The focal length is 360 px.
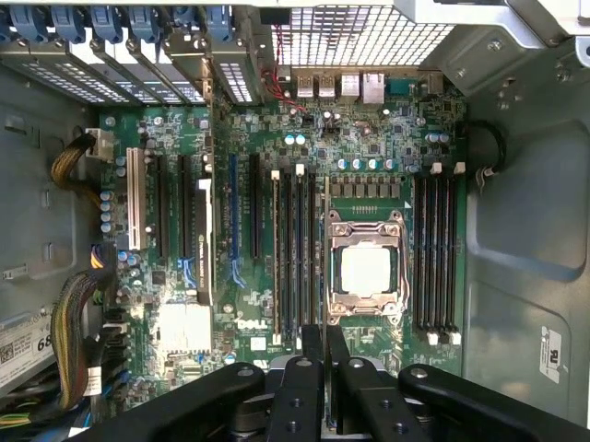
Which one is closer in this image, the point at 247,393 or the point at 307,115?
the point at 247,393

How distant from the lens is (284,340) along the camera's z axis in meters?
0.323

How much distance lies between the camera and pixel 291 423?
0.249 ft

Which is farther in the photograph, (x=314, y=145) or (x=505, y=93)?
(x=314, y=145)

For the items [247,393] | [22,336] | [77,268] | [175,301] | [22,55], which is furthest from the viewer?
[175,301]

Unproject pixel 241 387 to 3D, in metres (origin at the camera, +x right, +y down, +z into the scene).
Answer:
(-0.014, 0.042, 0.093)

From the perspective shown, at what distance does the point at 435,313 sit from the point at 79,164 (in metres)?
0.333

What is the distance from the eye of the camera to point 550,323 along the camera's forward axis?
0.718 feet

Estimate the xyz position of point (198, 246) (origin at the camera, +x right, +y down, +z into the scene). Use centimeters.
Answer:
(-6.6, 1.5, 25.2)

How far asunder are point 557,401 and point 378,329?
0.455ft

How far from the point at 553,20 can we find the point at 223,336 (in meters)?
0.313

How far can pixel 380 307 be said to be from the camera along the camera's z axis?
0.322 meters

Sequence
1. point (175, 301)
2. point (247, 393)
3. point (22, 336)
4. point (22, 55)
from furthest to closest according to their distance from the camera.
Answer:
point (175, 301) → point (22, 336) → point (22, 55) → point (247, 393)

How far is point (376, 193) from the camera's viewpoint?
31.4cm

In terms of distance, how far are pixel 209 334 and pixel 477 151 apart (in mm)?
277

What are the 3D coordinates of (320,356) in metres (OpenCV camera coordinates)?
(0.008, 0.042, 0.116)

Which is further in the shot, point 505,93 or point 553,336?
point 505,93

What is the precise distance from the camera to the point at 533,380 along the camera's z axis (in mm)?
235

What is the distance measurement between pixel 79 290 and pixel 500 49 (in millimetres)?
298

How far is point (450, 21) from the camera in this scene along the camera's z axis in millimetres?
181

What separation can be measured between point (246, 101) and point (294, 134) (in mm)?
49

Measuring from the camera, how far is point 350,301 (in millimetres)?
320

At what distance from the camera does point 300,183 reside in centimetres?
31.3
